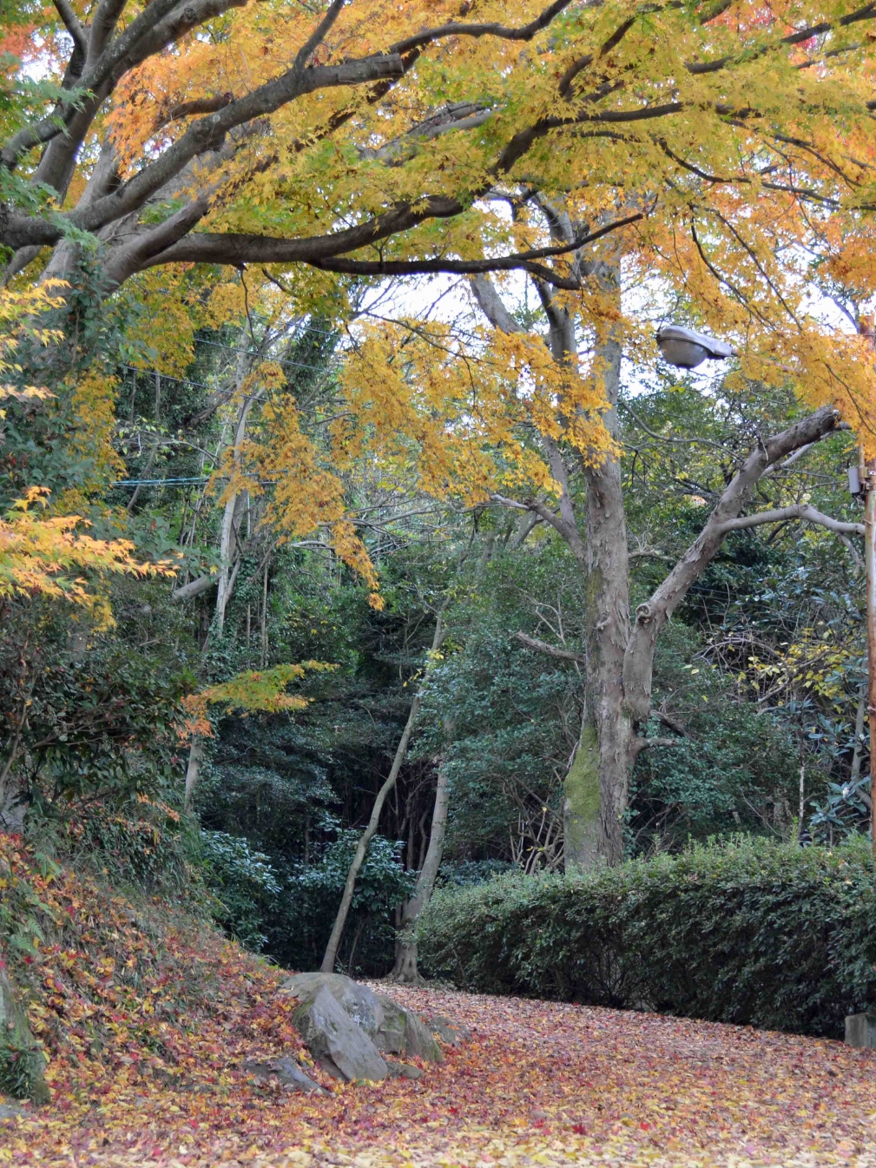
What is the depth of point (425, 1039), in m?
8.39
